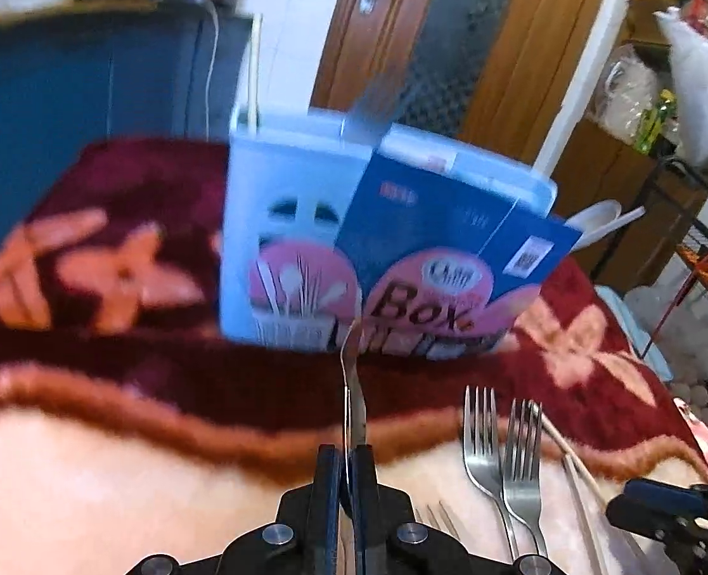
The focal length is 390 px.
Please report the distance between the lens and point 624,128. In cm, please. Leave out the unit.
Answer:
93.7
Say whether the metal utensil near 354,403 is located less than 9 cm from the camera that shot this. Yes or no? If it isn't there, say 'can't see it'.
Answer:
no
distance point 125,546 and the utensil box near 294,226
In cm, please. Leave out the unit. If it isn't there, say 'can't see it'.
Answer:
14.6
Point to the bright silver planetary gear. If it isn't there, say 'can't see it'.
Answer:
can't see it
Tell me which of point 450,475 and the blanket-covered desk near 40,492 is more distant from the lens. If it isn't there, say 'can't see it'.
Answer:
point 450,475
